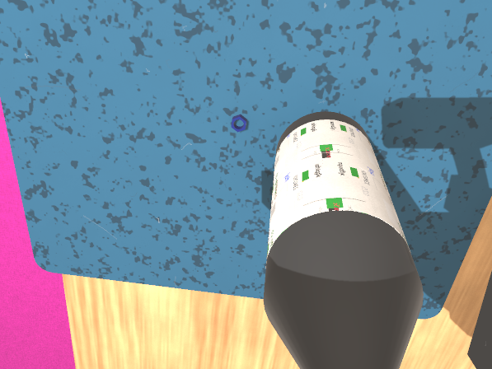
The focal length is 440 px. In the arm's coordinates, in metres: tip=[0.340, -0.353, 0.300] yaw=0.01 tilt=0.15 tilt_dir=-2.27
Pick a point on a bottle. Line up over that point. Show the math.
Bottle: pixel (338, 260)
Spot straight below the gripper: (270, 61)
Gap right in the picture ≈ 0.034 m
Gap up in the picture ≈ -0.035 m
Picture right, in the arm's axes = (cos(yaw), sin(yaw)) = (cos(0.01), sin(0.01)) = (1.000, 0.010)
Picture up, in the arm's axes = (-sin(yaw), cos(yaw)) = (-0.010, 1.000)
Move = gap right · picture right + gap up · picture up = 0.034 · (1.000, 0.010) + (-0.035) · (-0.010, 1.000) = (0.034, -0.035) m
Goal = tip + move = (0.340, -0.353) + (0.034, -0.035) = (0.374, -0.388) m
Distance to move = √(0.034² + (-0.035)²) = 0.049 m
Already lined up (within 0.02 m)? 0.049 ≥ 0.02, so no
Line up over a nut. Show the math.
Nut: pixel (242, 119)
Spot straight below the gripper: (270, 61)
Gap right in the picture ≈ -0.016 m
Gap up in the picture ≈ -0.038 m
Picture right, in the arm's axes = (cos(yaw), sin(yaw)) = (cos(0.01), sin(0.01)) = (1.000, 0.010)
Picture up, in the arm's axes = (-sin(yaw), cos(yaw)) = (-0.010, 1.000)
Move = gap right · picture right + gap up · picture up = -0.016 · (1.000, 0.010) + (-0.038) · (-0.010, 1.000) = (-0.016, -0.038) m
Goal = tip + move = (0.340, -0.353) + (-0.016, -0.038) = (0.324, -0.391) m
Distance to move = √((-0.016)² + (-0.038)²) = 0.041 m
Already lined up (within 0.02 m)? 0.041 ≥ 0.02, so no
